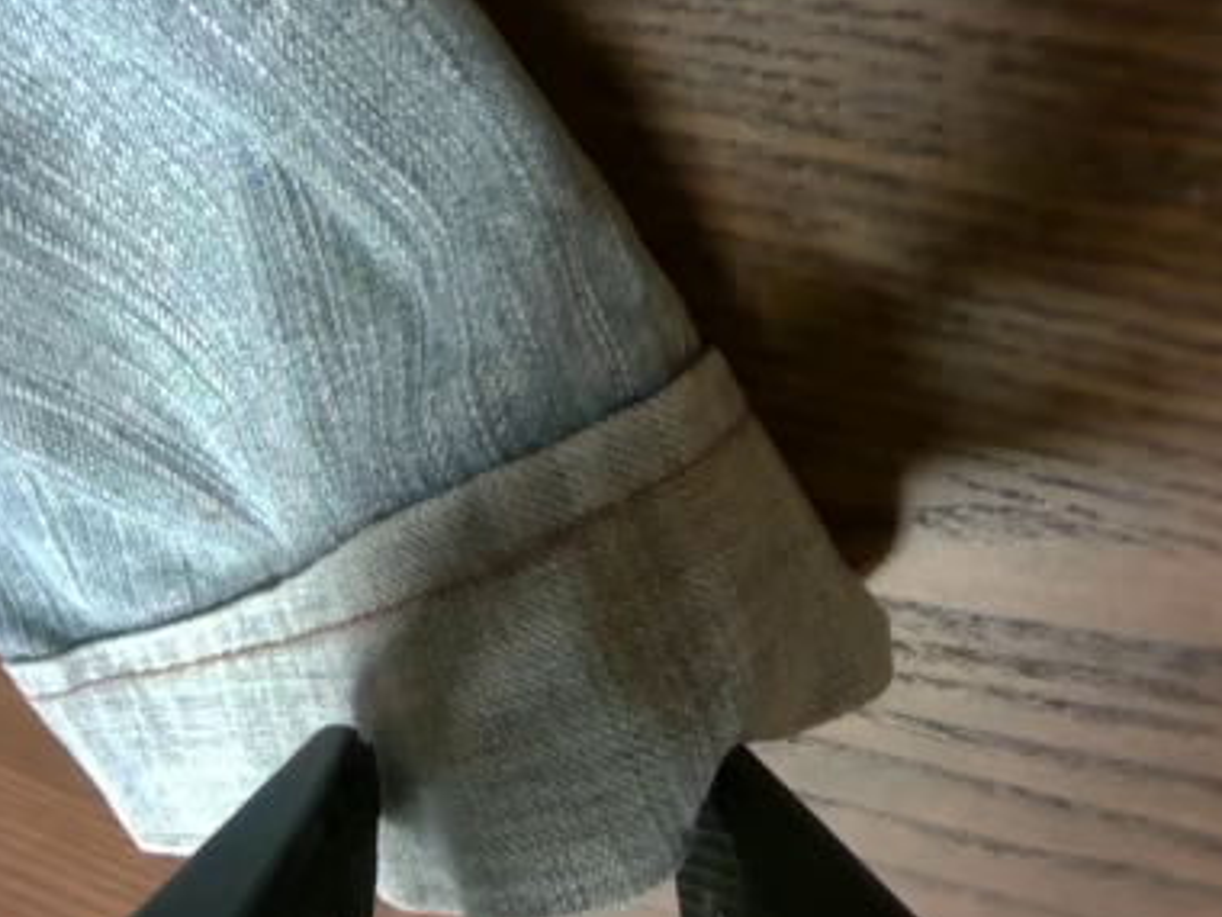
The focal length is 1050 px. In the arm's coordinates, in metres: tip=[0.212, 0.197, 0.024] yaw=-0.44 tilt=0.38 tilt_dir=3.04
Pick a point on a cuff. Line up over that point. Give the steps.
Cuff: at (599, 619)
Going straight down, the gripper lands at: (525, 772)
Gap right in the image ≈ 0.003 m
Gap up in the image ≈ 0.012 m
Image right, in the arm's axes = (cos(yaw), sin(yaw)) = (cos(-0.44), sin(-0.44)) = (0.905, -0.426)
Image up, in the arm's axes = (-sin(yaw), cos(yaw)) = (0.426, 0.905)
Move = gap right × image right + gap up × image up = 0.003 × (0.905, -0.426) + 0.012 × (0.426, 0.905) = (0.008, 0.010) m
New position = tip + move = (0.212, 0.197) + (0.008, 0.010) = (0.220, 0.207) m
Length of the move = √(0.008² + 0.010²) = 0.013 m
Lined up before the move (within 0.02 m)? 0.013 < 0.02, so yes
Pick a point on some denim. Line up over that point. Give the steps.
Denim: at (33, 136)
Going straight down, the gripper lands at: (525, 772)
Gap right in the image ≈ -0.061 m
Gap up in the image ≈ 0.047 m
Image right, in the arm's axes = (cos(yaw), sin(yaw)) = (cos(-0.44), sin(-0.44)) = (0.905, -0.426)
Image up, in the arm's axes = (-sin(yaw), cos(yaw)) = (0.426, 0.905)
Move = gap right × image right + gap up × image up = -0.061 × (0.905, -0.426) + 0.047 × (0.426, 0.905) = (-0.035, 0.069) m
New position = tip + move = (0.212, 0.197) + (-0.035, 0.069) = (0.177, 0.266) m
Length of the move = √((-0.035)² + 0.069²) = 0.077 m
Lined up before the move (within 0.02 m)? 0.077 ≥ 0.02, so no
